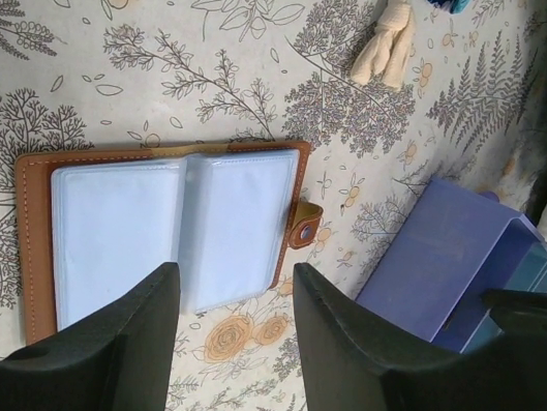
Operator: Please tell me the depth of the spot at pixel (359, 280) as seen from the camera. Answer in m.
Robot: about 0.381m
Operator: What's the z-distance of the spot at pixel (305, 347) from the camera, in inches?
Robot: about 4.6in
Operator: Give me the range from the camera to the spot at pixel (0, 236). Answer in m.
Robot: about 0.179m
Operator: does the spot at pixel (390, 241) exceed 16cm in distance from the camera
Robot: yes
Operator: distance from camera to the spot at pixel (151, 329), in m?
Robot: about 0.096m
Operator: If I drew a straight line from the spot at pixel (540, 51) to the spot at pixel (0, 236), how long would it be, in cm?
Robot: about 43.7cm
